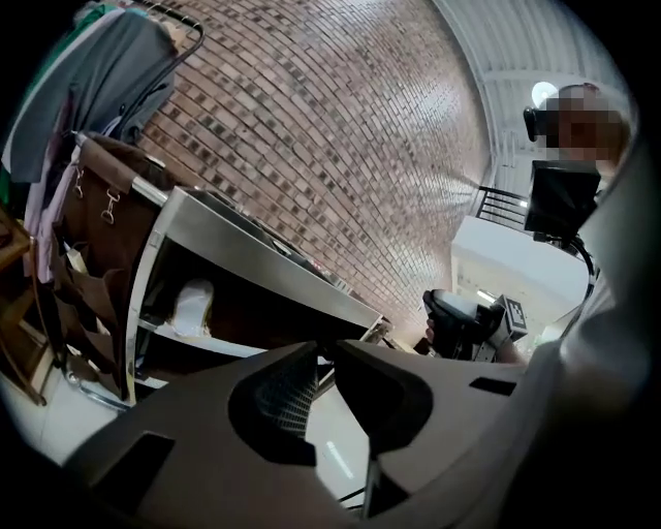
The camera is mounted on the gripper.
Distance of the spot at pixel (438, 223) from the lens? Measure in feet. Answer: 5.1 feet.
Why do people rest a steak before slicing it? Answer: So it keeps more of its juices.
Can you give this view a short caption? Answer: A fisheye view of a cart with a brown bag beside a rack of hanging clothes, in front of a brick-patterned wall.
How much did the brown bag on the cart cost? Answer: I can't tell its price by looking.
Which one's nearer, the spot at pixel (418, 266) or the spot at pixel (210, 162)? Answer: The spot at pixel (210, 162).
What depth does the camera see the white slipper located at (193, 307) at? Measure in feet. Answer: 1.1 feet.
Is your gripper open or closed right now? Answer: It's at least partly open, as there's a gap between the two fingers.
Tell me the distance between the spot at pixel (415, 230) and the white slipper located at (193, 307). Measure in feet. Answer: 5.4 feet.
